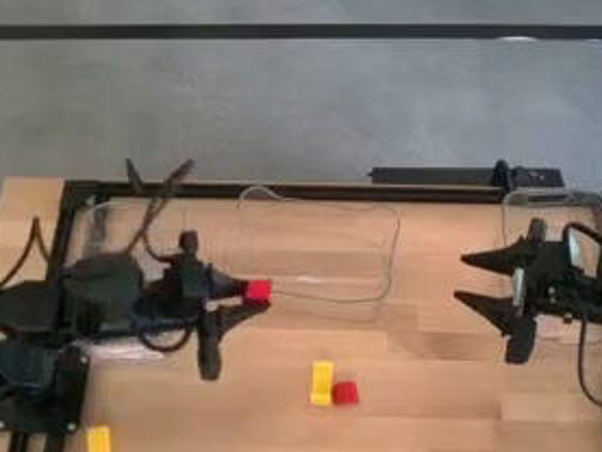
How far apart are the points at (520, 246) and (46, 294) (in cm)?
55.8
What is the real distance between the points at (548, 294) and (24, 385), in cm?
67.0
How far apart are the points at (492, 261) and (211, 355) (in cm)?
36.7
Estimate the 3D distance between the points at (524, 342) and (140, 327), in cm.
44.1
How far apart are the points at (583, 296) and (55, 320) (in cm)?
60.4
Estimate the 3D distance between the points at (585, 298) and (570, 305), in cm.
1.9
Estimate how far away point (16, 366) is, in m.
0.891
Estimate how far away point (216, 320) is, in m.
0.815
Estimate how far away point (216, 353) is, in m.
0.789
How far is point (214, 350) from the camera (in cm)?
79.0
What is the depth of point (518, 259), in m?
0.870
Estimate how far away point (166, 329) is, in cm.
81.4
